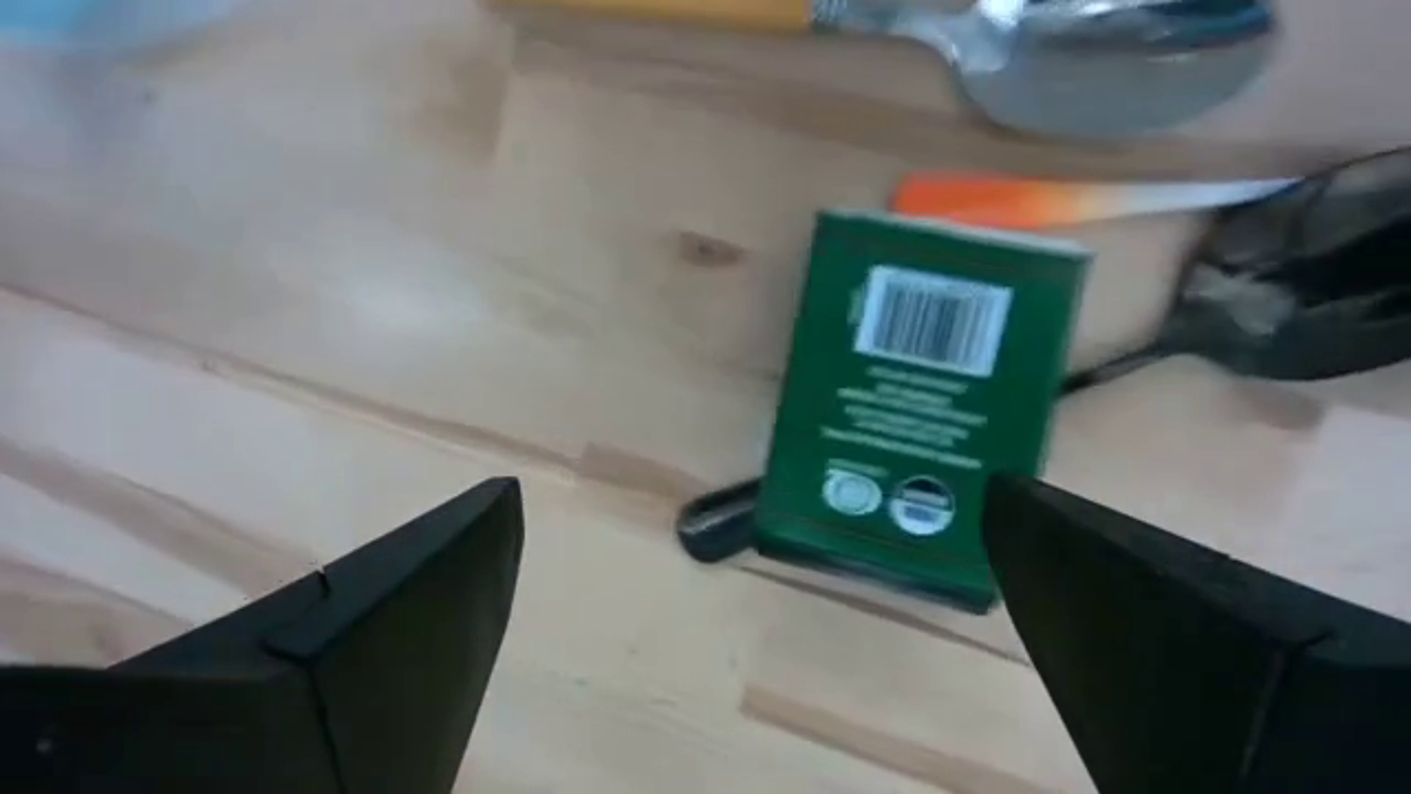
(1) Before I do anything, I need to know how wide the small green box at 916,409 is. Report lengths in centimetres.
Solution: Close to 5.7 cm.
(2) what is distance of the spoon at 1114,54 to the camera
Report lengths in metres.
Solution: 0.151 m or so.
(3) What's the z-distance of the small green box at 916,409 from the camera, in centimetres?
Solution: About 15.8 cm.
